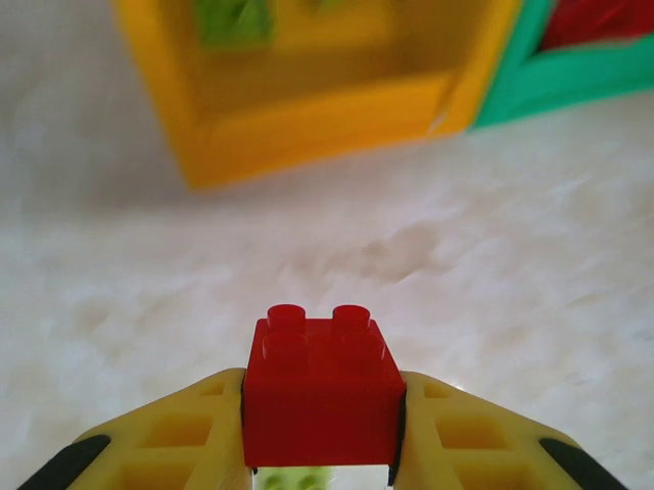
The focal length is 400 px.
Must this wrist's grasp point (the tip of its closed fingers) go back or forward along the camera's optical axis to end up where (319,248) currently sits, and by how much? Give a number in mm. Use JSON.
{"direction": "forward", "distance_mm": 100}

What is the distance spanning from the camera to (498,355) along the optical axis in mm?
217

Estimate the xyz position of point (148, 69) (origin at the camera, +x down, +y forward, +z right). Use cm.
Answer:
(-4.9, 11.0, -4.7)

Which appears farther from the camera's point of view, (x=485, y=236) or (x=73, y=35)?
(x=485, y=236)

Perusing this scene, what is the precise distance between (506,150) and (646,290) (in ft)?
0.407

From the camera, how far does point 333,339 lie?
9.4cm

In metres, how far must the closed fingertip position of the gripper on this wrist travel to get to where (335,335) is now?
0.014

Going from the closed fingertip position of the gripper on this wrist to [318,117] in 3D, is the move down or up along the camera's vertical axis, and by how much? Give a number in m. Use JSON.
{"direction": "up", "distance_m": 0.082}

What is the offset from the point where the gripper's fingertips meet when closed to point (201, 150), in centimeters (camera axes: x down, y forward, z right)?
(-6.8, 4.6, -4.2)

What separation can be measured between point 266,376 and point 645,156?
0.258m

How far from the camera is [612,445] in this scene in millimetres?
237

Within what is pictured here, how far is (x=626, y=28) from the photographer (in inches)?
6.15

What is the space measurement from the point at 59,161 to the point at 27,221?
0.094 ft

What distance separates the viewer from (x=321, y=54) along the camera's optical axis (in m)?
0.185

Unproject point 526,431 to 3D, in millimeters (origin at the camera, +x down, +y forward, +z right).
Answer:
(30, 65, 34)

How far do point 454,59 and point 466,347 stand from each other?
14.2cm

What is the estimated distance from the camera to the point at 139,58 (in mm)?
107

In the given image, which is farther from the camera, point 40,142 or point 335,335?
point 40,142

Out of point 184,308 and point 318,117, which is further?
point 184,308

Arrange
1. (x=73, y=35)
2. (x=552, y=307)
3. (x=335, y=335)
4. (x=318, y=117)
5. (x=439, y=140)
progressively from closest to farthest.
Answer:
1. (x=335, y=335)
2. (x=318, y=117)
3. (x=73, y=35)
4. (x=439, y=140)
5. (x=552, y=307)

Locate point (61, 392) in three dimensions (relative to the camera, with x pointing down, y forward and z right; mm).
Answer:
(64, 175, -114)

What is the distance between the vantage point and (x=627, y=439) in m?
0.239

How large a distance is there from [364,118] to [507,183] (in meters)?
0.102

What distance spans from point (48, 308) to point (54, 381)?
0.032 meters

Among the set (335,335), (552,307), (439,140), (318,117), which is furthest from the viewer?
(552,307)

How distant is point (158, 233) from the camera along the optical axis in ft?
0.587

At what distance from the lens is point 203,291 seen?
0.185 meters
